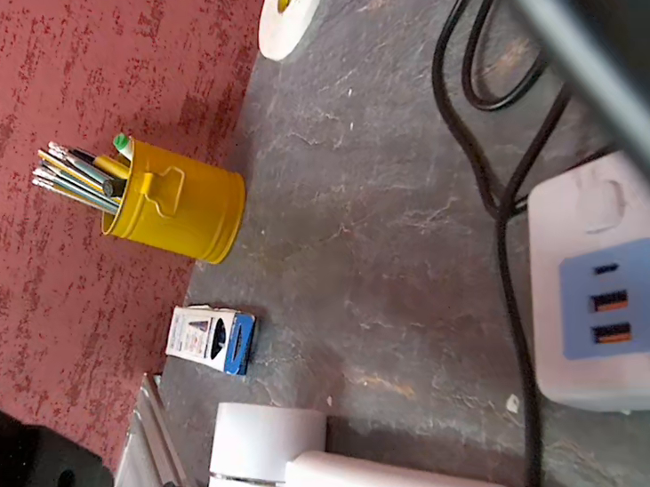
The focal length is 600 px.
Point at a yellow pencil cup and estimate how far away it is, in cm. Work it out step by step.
Position in the image: (183, 201)
Edge pixels: (163, 249), (193, 159)
Size in the image = sqrt((193 - 163)^2 + (249 - 159)^2) = 95 px
True size: about 8.5 cm
Distance from the camera = focal length * true size / size in the image = 600 * 8.5 / 95 = 53.7 cm
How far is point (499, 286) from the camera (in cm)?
27.7
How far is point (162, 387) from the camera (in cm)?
68.7
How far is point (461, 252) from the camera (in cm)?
30.5
